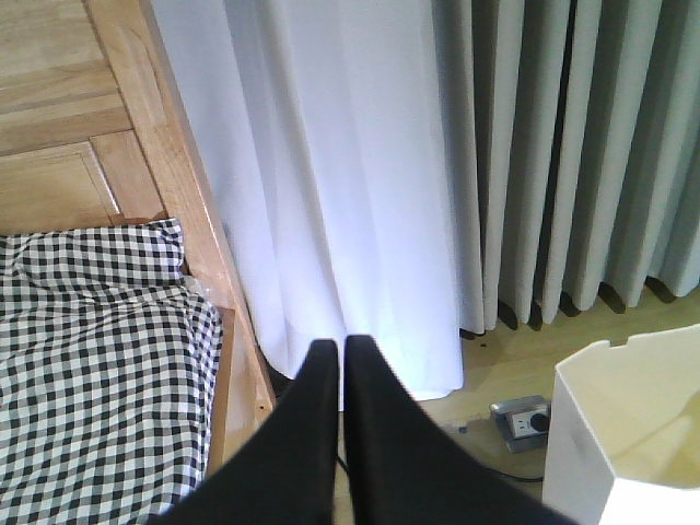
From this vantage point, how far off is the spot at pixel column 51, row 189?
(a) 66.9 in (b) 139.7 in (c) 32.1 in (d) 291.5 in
c
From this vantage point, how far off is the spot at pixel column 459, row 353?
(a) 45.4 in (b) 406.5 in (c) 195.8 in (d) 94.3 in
a
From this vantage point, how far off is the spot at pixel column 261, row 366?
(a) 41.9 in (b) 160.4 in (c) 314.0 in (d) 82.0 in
a
